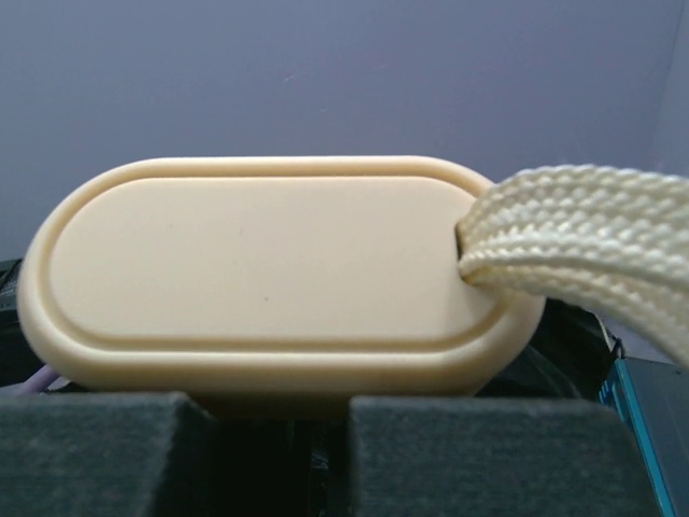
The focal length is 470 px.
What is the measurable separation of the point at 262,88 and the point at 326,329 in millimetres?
516

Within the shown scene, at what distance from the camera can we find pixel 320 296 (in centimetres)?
6.3

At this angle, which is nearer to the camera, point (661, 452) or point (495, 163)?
point (661, 452)

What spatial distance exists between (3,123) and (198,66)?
0.771 ft

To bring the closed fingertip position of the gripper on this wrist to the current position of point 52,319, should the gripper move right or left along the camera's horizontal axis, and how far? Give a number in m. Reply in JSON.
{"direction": "left", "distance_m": 0.036}

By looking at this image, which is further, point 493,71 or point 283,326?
point 493,71

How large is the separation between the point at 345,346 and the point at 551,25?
58.1 cm

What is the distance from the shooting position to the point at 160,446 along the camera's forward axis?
31 mm

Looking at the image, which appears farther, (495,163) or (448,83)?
(495,163)

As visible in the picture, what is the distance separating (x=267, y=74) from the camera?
52.0 cm

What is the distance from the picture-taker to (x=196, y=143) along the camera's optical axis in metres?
0.553

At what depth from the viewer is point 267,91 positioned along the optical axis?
529 millimetres

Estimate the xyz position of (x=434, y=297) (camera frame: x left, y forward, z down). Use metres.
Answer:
(-0.013, 0.065, 0.005)

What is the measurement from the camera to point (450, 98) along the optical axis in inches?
21.71

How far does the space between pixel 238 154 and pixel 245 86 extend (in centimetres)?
8.0

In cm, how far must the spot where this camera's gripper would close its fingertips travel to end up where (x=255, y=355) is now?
8.8

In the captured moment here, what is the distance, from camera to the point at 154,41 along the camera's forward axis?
49.6 centimetres

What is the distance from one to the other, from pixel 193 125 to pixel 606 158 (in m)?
0.530

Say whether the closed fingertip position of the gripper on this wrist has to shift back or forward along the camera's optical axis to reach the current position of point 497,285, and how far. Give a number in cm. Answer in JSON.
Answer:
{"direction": "back", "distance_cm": 8.4}

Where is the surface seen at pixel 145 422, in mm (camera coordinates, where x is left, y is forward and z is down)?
(14, 32, 11)

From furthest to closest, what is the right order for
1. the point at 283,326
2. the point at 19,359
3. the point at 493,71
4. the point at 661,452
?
1. the point at 493,71
2. the point at 19,359
3. the point at 661,452
4. the point at 283,326

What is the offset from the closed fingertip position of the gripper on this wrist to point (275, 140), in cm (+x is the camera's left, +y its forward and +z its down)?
(7.8, 40.9, -15.9)

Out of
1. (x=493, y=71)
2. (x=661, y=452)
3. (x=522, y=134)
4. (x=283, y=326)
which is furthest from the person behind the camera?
(x=522, y=134)

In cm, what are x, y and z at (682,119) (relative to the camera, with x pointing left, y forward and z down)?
(-40.7, 55.6, -16.8)

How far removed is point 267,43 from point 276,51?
0.038 ft

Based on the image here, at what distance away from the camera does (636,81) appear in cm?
56.3

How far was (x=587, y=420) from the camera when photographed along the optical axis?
0.033 metres
